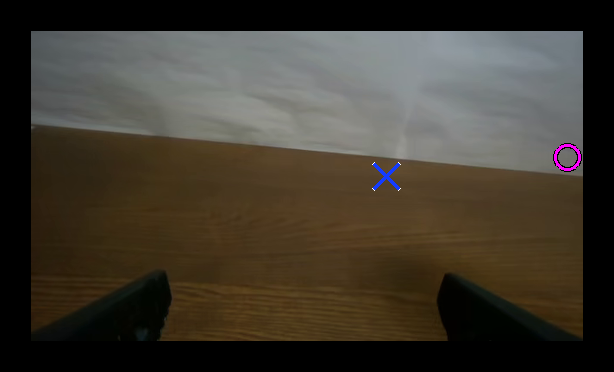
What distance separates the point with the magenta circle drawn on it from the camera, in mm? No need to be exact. Roughly 659 mm
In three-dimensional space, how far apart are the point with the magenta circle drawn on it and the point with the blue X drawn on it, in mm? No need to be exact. Roughly 470 mm
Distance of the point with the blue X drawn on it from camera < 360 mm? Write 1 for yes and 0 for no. 0
